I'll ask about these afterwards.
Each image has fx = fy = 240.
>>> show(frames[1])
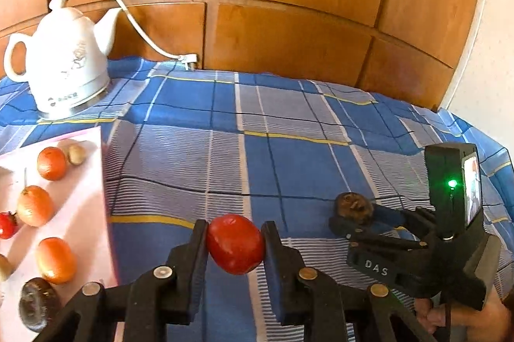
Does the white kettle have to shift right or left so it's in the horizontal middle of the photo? right
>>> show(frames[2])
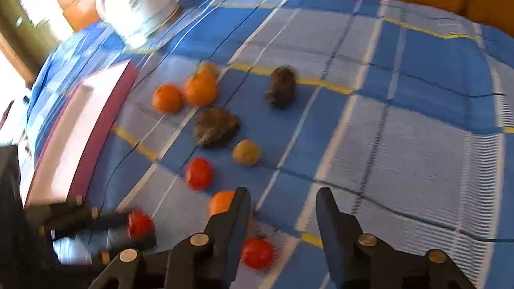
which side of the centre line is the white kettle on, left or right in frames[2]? left
